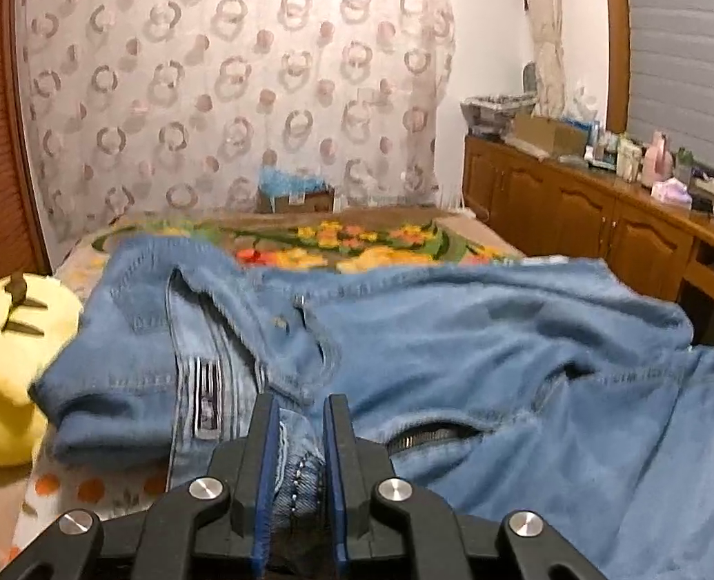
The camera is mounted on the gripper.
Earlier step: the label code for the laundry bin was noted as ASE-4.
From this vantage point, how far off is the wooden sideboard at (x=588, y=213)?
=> 4.9 feet
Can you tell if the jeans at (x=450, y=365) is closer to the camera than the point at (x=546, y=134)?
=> yes
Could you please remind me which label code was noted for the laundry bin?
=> ASE-4
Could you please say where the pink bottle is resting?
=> The pink bottle is on top of the wooden cabinet on the right.
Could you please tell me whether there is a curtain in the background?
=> Yes, there is.
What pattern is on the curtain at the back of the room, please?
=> Rings and dots
